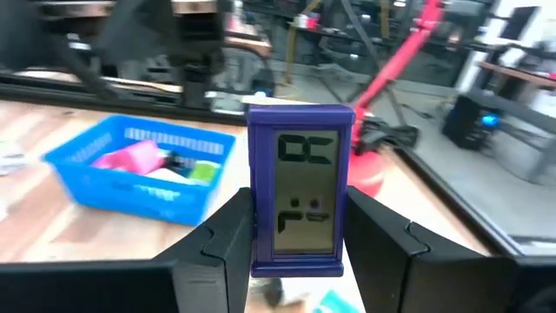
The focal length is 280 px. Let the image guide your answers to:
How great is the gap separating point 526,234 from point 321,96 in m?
2.450

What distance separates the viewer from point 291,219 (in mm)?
100

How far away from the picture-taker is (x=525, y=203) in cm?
210.9

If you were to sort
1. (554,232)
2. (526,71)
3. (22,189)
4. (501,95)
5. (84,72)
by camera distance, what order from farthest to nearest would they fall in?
(501,95)
(526,71)
(554,232)
(84,72)
(22,189)

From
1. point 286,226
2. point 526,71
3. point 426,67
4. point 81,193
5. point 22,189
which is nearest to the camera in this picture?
point 286,226

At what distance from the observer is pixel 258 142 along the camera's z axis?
9.3 centimetres

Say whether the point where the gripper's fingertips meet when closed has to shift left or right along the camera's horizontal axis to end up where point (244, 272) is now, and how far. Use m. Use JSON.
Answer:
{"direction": "left", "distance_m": 0.020}

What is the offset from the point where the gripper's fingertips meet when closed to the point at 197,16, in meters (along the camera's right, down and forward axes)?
(-0.075, -0.131, 0.122)

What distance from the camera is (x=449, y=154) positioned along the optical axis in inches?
106.40

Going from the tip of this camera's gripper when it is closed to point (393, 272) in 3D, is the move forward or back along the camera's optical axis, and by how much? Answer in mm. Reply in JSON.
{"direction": "back", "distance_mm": 42}

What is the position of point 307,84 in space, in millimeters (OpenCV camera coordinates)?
(451, -992, 4044)

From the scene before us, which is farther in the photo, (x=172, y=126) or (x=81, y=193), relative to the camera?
(x=172, y=126)

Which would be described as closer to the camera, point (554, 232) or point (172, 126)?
point (172, 126)

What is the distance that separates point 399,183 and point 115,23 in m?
0.394

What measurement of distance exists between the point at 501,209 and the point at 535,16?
7.485ft

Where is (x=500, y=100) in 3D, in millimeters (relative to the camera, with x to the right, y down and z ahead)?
(2323, -555, 2889)

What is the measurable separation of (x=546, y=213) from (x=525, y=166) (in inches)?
30.15

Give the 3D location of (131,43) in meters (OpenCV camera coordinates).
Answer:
(-0.096, -0.074, 0.187)

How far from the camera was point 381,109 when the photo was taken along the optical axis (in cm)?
353.2

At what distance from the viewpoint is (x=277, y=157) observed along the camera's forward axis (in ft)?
0.311

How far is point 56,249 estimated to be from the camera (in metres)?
0.231

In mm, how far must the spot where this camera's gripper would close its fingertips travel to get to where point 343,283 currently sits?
175

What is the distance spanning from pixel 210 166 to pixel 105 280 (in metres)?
0.293

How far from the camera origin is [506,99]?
115.99 inches

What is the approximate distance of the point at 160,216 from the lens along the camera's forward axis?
0.889ft

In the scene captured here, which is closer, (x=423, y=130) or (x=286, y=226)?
(x=286, y=226)

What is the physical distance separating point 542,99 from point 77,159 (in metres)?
3.839
